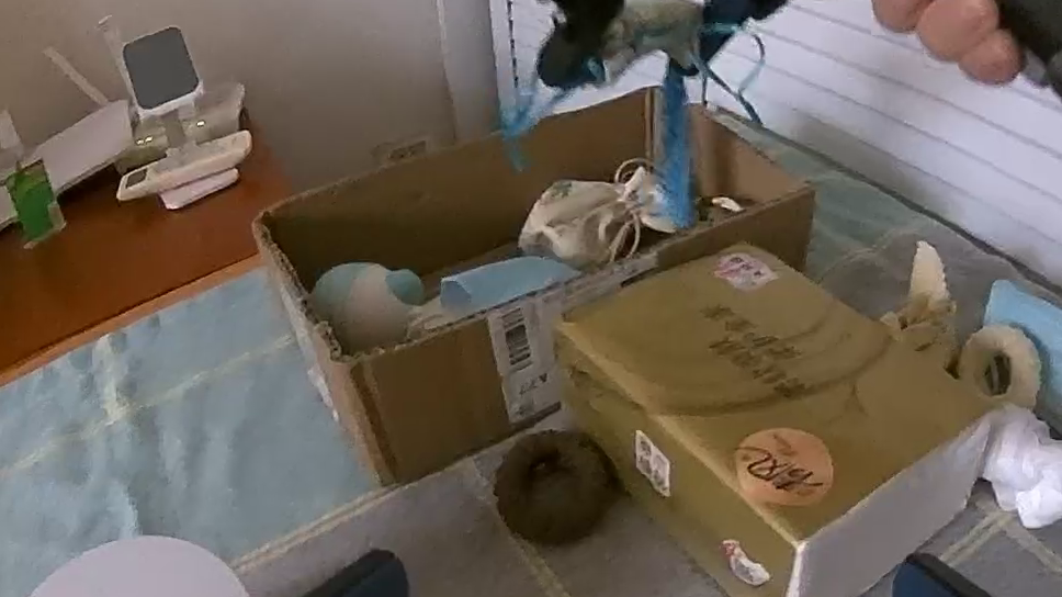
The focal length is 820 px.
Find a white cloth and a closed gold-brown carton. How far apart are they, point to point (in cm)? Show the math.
White cloth: at (1039, 472), depth: about 27.2 cm
Closed gold-brown carton: at (759, 412), depth: about 25.8 cm
Gap across the image: about 11.0 cm
Depth gap = 27.2 - 25.8 = 1.4 cm
Total distance = sqrt(gap across the image^2 + depth gap^2) = sqrt(11.0^2 + 1.4^2) = 11.1 cm
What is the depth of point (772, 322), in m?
0.29
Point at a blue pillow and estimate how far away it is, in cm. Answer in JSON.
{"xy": [1061, 351], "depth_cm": 30.5}
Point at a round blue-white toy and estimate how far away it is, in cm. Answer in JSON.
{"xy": [358, 299], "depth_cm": 32.9}
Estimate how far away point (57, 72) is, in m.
0.69
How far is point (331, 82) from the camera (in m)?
0.92
